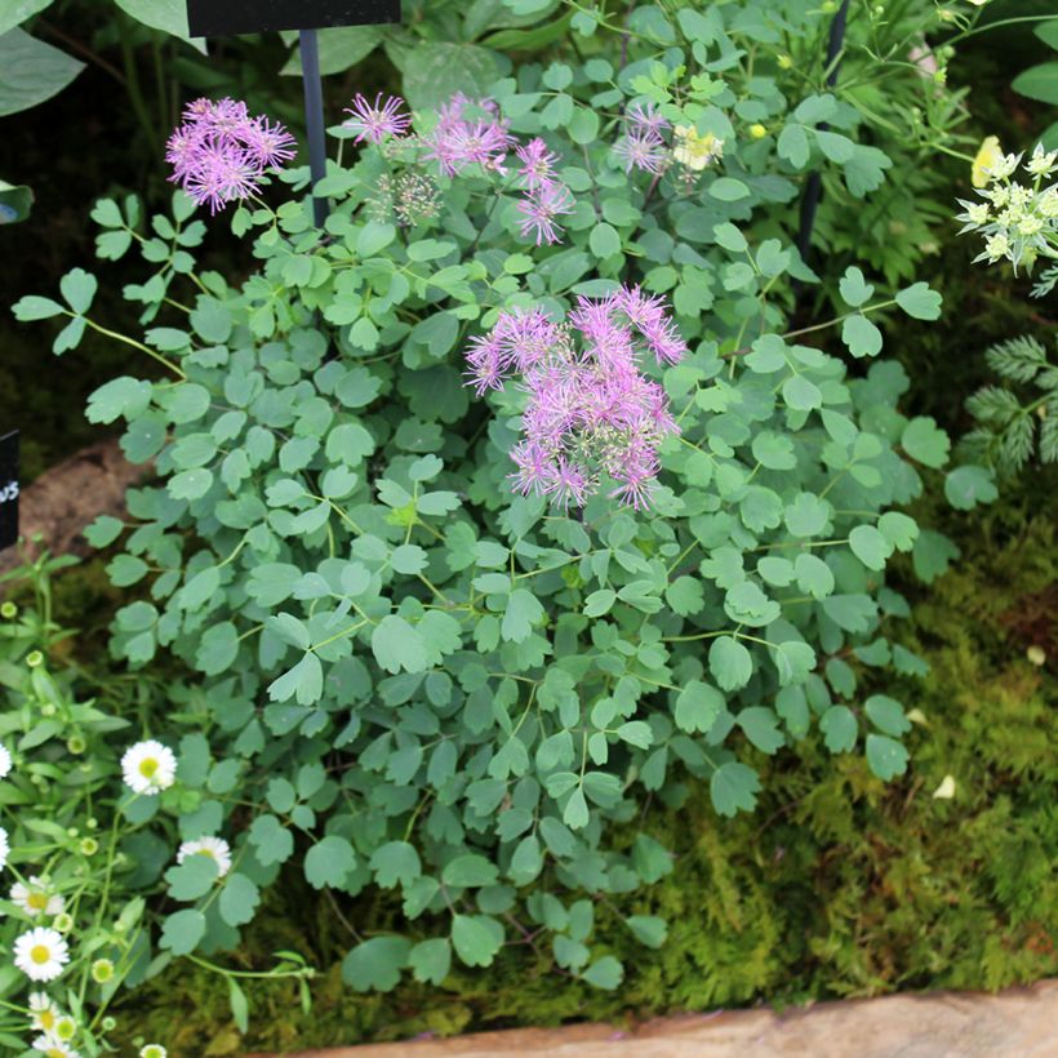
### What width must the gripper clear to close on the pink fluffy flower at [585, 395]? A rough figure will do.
84 millimetres

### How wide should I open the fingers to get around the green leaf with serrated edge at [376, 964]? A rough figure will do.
28 millimetres

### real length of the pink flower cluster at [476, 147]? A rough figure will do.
114 millimetres

